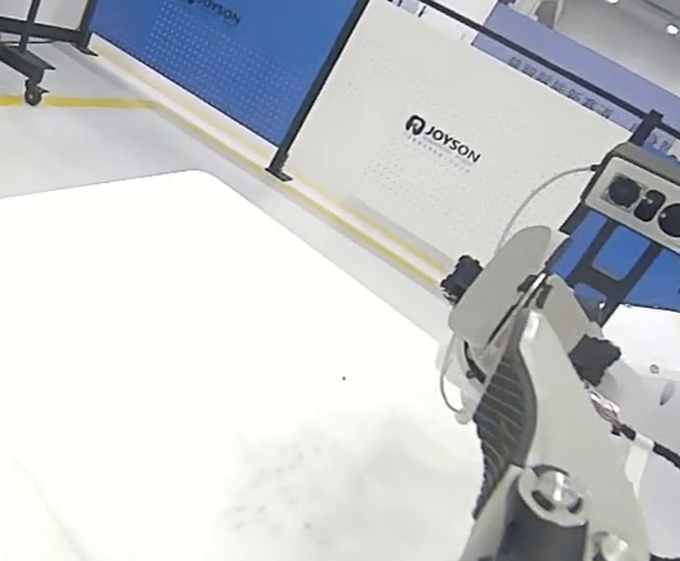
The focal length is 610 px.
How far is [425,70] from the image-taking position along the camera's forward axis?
3094 mm

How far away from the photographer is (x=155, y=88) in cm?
348.2

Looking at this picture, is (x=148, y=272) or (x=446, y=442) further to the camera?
(x=446, y=442)

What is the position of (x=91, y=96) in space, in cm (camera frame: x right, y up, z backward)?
(-121.8, 92.1, -284.8)

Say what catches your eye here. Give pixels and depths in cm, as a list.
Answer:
- tabletop (144, 326): 45.5 cm

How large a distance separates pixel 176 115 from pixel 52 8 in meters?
0.881

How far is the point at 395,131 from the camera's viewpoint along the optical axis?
321.0 centimetres

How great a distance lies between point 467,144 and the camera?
3.157m

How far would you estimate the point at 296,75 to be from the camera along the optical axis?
3242mm

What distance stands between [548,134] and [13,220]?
116.26 inches

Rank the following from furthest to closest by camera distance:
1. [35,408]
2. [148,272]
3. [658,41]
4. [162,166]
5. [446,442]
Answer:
[658,41]
[162,166]
[446,442]
[148,272]
[35,408]

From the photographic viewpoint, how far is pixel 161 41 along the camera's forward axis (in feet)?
11.004

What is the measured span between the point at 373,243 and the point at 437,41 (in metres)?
1.041

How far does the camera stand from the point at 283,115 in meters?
3.326

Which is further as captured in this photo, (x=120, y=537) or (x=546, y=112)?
(x=546, y=112)

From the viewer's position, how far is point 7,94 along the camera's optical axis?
91.82 inches

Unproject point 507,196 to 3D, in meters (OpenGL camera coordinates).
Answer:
(0.810, 0.413, -3.196)

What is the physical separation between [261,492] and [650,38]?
8.471 meters
